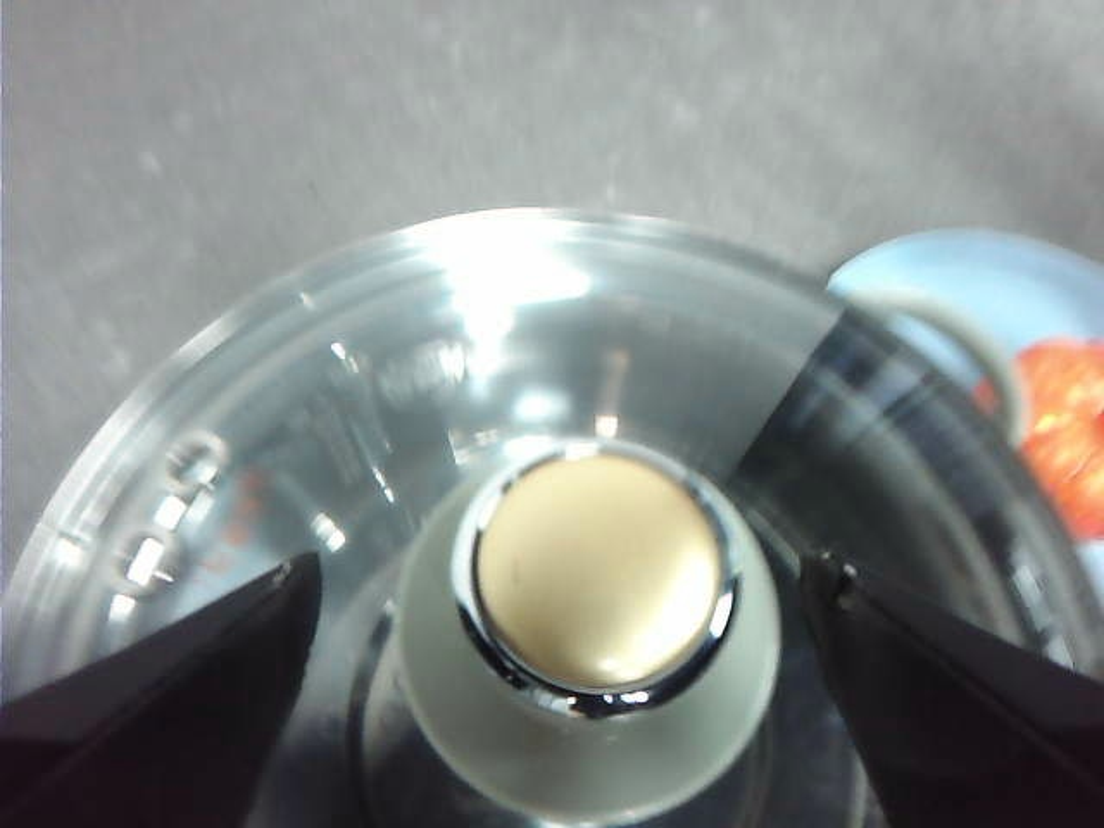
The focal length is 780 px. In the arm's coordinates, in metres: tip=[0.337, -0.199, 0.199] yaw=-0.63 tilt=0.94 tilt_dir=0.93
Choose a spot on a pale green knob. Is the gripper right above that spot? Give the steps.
Pale green knob: pixel (599, 585)
Where the gripper would land: (564, 573)
Gap right in the image ≈ 0.006 m
Gap up in the image ≈ -0.004 m
Image right, in the arm's axes = (cos(yaw), sin(yaw)) = (cos(-0.63), sin(-0.63)) = (0.808, -0.589)
Image up, in the arm's axes = (-sin(yaw), cos(yaw)) = (0.589, 0.808)
Move = gap right * image right + gap up * image up = 0.006 * (0.808, -0.589) + (-0.004) * (0.589, 0.808) = (0.002, -0.007) m
Target = tip + move = (0.337, -0.199) + (0.002, -0.007) = (0.339, -0.206) m
Distance to move = sqrt(0.002^2 + (-0.007)^2) = 0.007 m
Lined up (within 0.02 m)? 0.007 < 0.02, so yes
